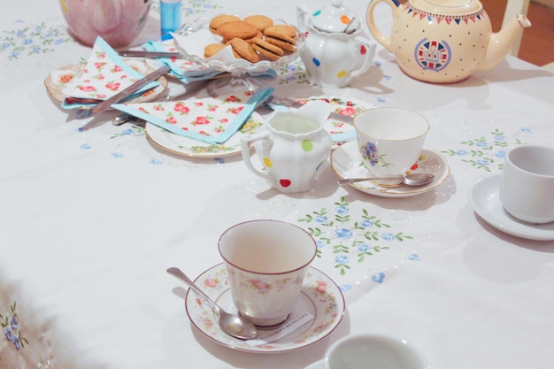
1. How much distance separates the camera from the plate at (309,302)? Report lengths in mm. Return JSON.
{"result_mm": 999}
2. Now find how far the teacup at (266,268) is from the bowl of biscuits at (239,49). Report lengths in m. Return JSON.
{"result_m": 0.430}
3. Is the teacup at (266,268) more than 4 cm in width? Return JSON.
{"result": true}
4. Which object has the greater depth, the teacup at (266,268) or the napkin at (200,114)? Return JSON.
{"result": "napkin"}
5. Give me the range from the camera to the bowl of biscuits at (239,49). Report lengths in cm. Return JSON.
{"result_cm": 134.0}
